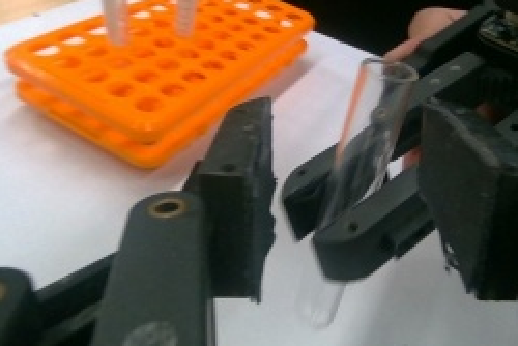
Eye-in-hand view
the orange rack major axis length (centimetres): 23.5
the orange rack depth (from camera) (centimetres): 28.2
